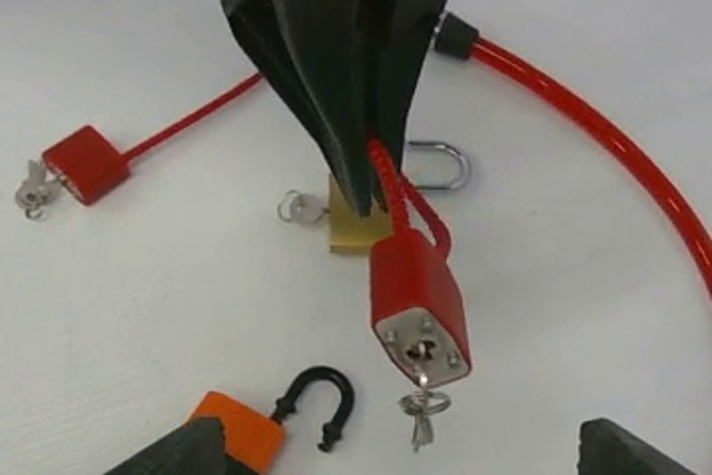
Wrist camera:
How far should you strafe to line up with the lock at (252, 434) in centimetres? Answer: Left: 6.9 cm
Still short of the lock at (252, 434) after the jaws advance 5 cm straight ahead? (Y/N) Answer: Y
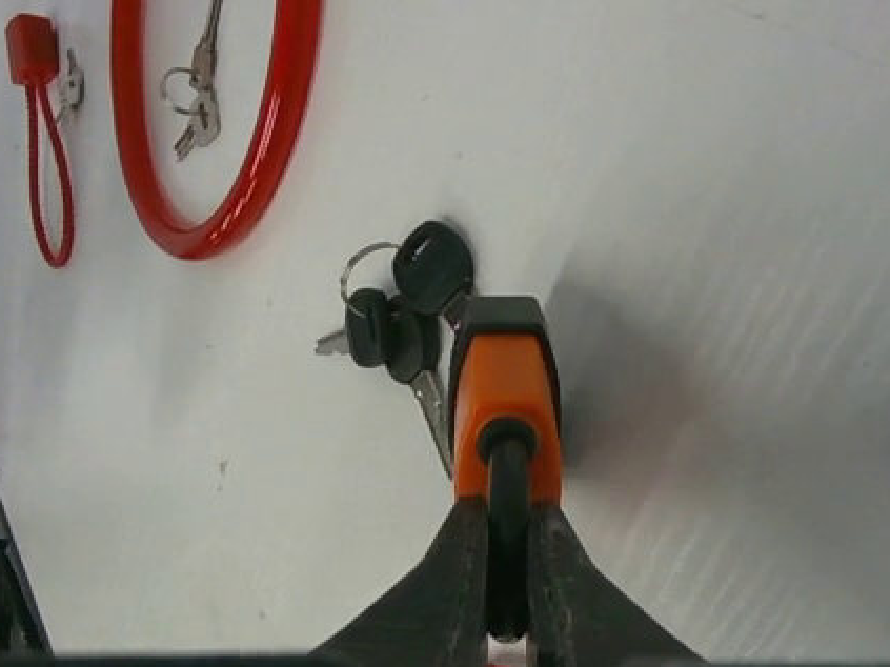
How far should you strafe to line up with the key at (432, 266) in centimetres? Answer: Left: 2.2 cm
Still short of the key at (432, 266) after the jaws advance 10 cm straight ahead? (Y/N) Answer: N
